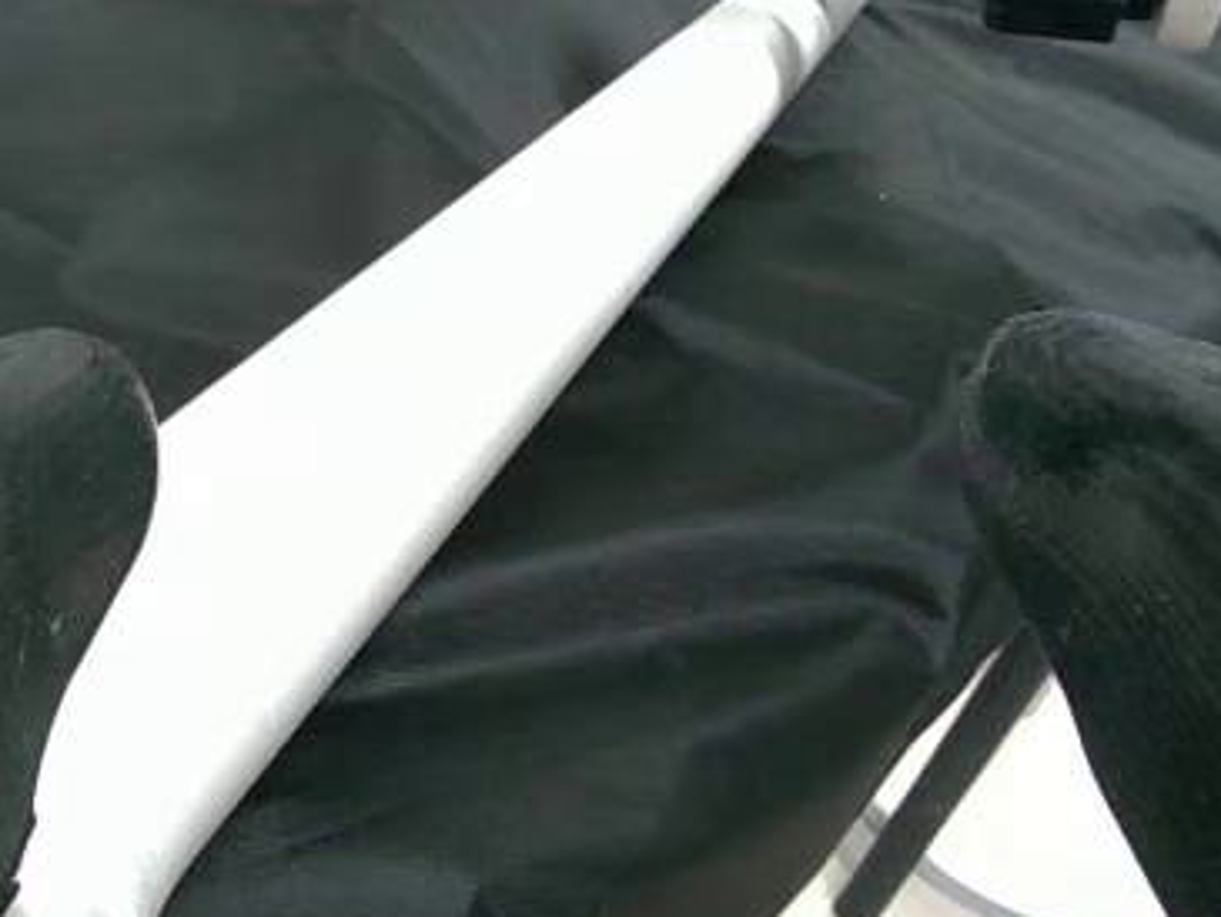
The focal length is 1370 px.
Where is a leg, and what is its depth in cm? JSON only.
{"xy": [459, 316], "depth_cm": 18.4}
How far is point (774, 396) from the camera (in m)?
0.239
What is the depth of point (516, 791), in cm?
17.0
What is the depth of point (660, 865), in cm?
17.1
